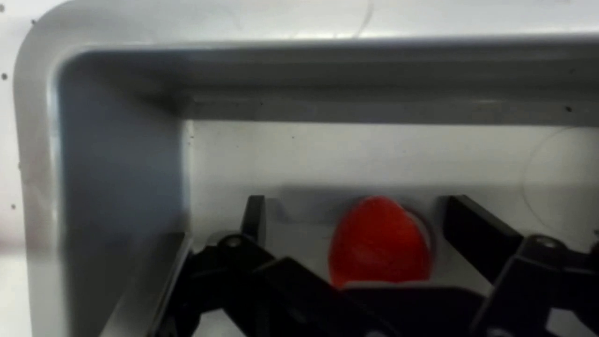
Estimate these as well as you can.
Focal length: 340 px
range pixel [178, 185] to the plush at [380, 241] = 4 in.
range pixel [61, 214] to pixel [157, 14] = 3 in.
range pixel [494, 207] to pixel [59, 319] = 7 in.
